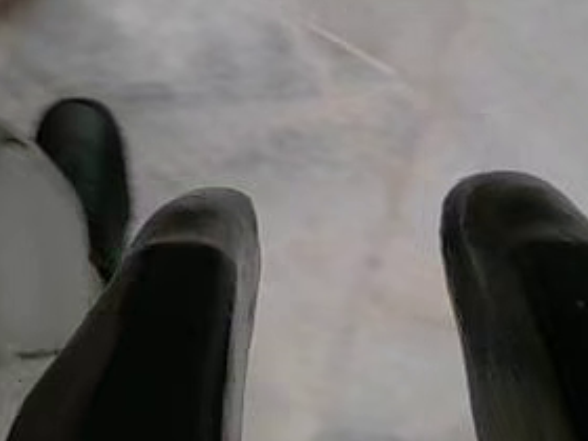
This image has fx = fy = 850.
Question: Camera distance of the spot at pixel (x=347, y=141), in m? Roughly is fine. Format: JSON
Answer: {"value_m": 0.61}

Question: distance camera the spot at pixel (x=271, y=28)
Give it in m. Roughly is fine. Format: JSON
Answer: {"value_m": 0.59}

Question: distance camera the spot at pixel (x=349, y=175)
Give it in m. Roughly is fine. Format: JSON
Answer: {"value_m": 0.62}

Question: At what distance from the camera does the spot at pixel (x=553, y=97) appear, in m? Roughly is fine. Format: JSON
Answer: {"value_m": 0.61}

